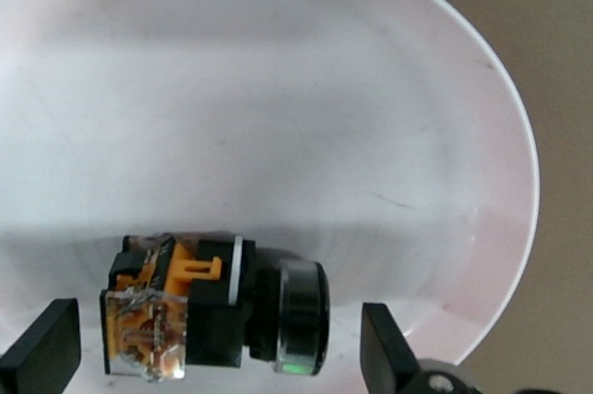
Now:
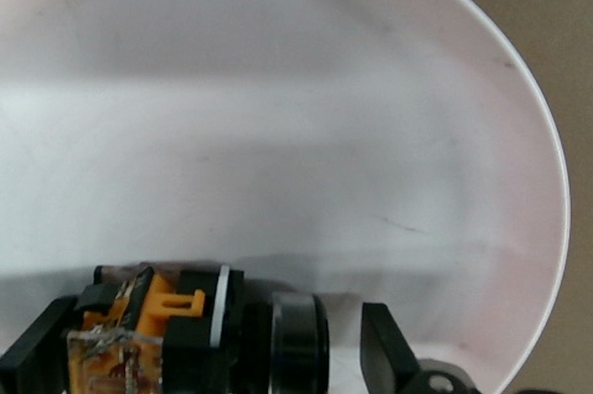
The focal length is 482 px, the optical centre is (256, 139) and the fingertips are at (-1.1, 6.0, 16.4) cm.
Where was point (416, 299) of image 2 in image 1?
[406, 266]
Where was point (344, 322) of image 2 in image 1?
[343, 285]
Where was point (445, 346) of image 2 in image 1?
[431, 306]
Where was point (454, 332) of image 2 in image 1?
[439, 295]
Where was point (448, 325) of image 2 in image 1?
[434, 288]
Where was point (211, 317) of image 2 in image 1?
[228, 280]
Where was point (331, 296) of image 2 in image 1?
[332, 262]
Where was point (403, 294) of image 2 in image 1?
[395, 262]
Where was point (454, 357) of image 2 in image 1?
[439, 317]
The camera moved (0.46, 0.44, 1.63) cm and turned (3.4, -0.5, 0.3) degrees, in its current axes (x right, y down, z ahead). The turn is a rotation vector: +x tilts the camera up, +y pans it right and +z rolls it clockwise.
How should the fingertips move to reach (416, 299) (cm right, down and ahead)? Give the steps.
In image 1: (406, 266)
Lens distortion: small
With the camera's turn undone = (406, 266) rotated by (-3.4, 0.5, -0.3) degrees = (414, 297)
Shift in x = 414 - 416 = -2 px, too small to triangulate
Depth ~ 14.4 cm
Right of the camera = (x - centre x) * depth / focal length = (416 - 256) * 14.4 / 482 = 4.8 cm
Down from the camera = (y - centre y) * depth / focal length = (299 - 139) * 14.4 / 482 = 4.8 cm
Offset = (right, down, depth) - fingertips = (4.8, 4.8, 14.4) - (-1.1, 6.0, 16.4) = (5.9, -1.2, -2.0) cm
Would closing now pinch that exact spot? no
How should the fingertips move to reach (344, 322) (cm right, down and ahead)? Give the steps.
In image 1: (343, 285)
Lens distortion: small
With the camera's turn undone = (343, 285) rotated by (-3.4, 0.5, -0.3) degrees = (350, 317)
Shift in x = 350 - 344 = 6 px, too small to triangulate
Depth ~ 14.8 cm
Right of the camera = (x - centre x) * depth / focal length = (344 - 256) * 14.8 / 482 = 2.7 cm
Down from the camera = (y - centre y) * depth / focal length = (322 - 139) * 14.8 / 482 = 5.6 cm
Offset = (right, down, depth) - fingertips = (2.7, 5.6, 14.8) - (-1.1, 6.0, 16.4) = (3.8, -0.4, -1.6) cm
Would closing now pinch that exact spot? maybe
